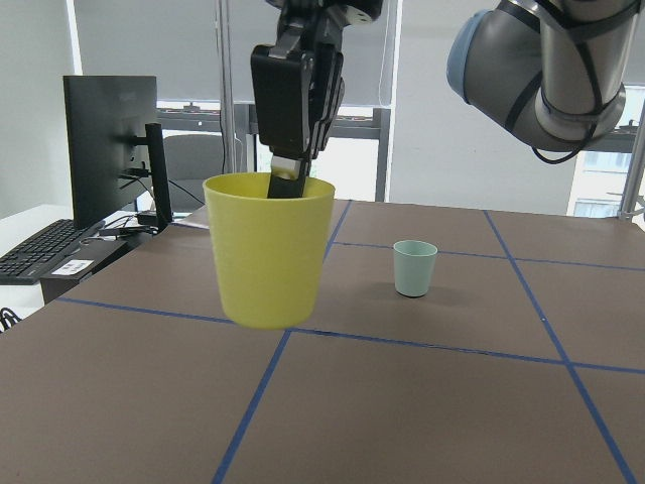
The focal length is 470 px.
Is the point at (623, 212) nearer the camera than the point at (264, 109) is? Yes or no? no
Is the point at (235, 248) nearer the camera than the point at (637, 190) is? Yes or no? yes
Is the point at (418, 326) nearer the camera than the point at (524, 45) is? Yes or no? no
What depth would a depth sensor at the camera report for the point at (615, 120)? 48.8 cm from the camera.
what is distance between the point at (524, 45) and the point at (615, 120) It comes to 12.4 cm.
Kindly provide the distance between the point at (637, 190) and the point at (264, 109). Straight line: 145.0 cm.
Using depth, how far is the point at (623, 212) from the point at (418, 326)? Roughly 98.8 cm in a straight line.
